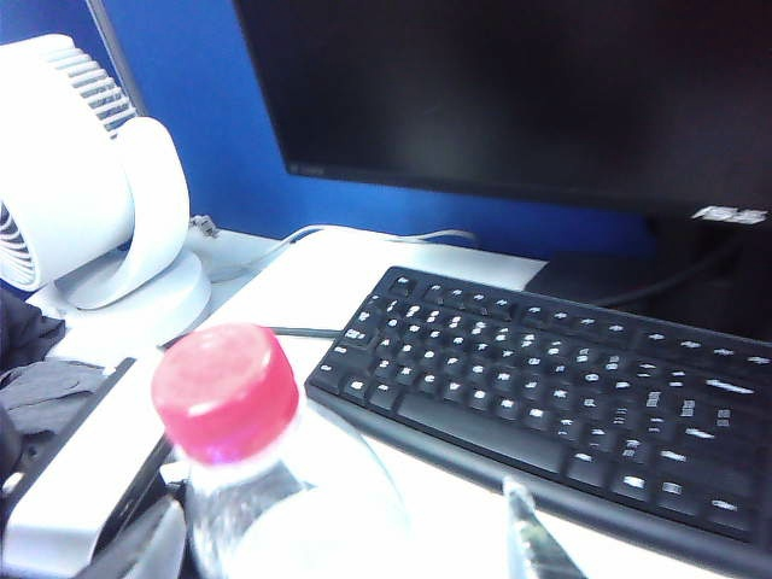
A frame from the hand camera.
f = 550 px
Would the grey cloth near <41, 392> be on the left or right hand side of a person facing the camera head-on? -> Right
Suppose the planner flips the frame vertically. Which side, right or left, holds the grey cloth near <41, 392>? -> Left
